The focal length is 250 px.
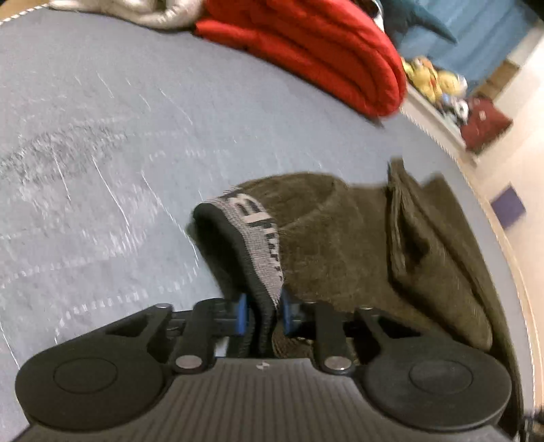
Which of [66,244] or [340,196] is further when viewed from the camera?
[340,196]

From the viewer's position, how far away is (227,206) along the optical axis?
154 millimetres

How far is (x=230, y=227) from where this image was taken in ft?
0.486

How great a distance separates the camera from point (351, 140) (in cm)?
45.5

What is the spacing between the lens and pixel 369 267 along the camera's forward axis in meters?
0.236

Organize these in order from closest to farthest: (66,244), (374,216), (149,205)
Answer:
(66,244), (149,205), (374,216)

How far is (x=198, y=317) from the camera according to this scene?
0.089 m

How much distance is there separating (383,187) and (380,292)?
20.3 cm

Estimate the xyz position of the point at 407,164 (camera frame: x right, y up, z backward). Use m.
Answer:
(0.378, 0.182, -0.574)

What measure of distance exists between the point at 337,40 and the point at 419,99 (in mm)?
913

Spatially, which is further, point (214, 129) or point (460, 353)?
point (214, 129)

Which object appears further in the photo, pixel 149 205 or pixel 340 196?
pixel 340 196

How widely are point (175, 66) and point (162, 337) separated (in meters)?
0.411

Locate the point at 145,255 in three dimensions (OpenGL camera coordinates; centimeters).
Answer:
(-7.9, -1.5, -15.8)

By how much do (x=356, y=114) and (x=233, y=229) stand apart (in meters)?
0.603

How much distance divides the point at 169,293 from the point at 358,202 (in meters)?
0.233

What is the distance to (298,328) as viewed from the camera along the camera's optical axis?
10.1 centimetres

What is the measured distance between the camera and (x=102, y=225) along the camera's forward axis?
0.153 meters

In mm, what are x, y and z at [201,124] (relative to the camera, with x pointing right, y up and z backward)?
(-70, 124, -265)

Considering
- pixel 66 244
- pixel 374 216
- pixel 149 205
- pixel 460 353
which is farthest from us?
pixel 374 216

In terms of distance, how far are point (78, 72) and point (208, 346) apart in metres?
0.382

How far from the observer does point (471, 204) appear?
851mm

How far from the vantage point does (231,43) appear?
1.613ft
